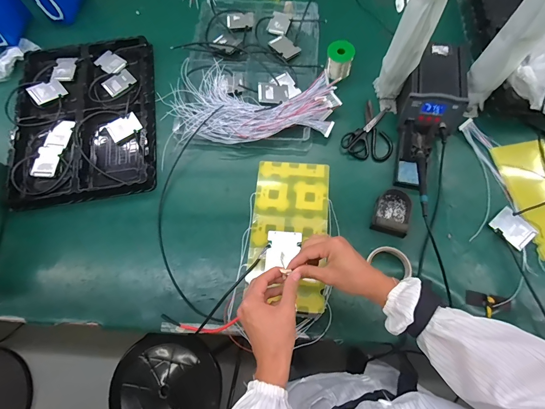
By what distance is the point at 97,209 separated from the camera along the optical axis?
729 millimetres

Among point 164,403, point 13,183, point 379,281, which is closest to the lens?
point 379,281

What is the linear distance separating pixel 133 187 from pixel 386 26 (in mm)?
819

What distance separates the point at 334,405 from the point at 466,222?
0.495m

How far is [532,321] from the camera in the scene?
0.612m

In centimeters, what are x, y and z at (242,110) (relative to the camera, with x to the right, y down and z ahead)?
(-7.4, -23.1, 75.3)

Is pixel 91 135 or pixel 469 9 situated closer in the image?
pixel 91 135

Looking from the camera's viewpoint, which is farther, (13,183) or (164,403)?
(164,403)

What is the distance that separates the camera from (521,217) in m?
0.659

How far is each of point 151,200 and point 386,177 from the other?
55.7 cm

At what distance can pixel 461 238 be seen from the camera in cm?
66.8

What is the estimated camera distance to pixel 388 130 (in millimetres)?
774

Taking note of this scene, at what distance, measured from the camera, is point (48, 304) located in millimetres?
658

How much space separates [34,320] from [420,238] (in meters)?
0.833

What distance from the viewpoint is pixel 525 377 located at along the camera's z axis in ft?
0.976

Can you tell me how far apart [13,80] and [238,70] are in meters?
0.605

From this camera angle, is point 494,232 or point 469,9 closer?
point 494,232

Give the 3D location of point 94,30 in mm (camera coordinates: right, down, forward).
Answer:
(-600, -587, 1034)

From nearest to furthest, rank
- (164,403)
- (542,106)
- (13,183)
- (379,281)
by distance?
1. (379,281)
2. (542,106)
3. (13,183)
4. (164,403)

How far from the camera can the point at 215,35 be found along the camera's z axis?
910mm

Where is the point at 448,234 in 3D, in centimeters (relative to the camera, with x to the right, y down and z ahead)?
(38.5, 6.7, 67.1)

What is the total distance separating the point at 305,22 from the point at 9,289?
1.003 meters

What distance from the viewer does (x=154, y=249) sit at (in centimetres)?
69.1
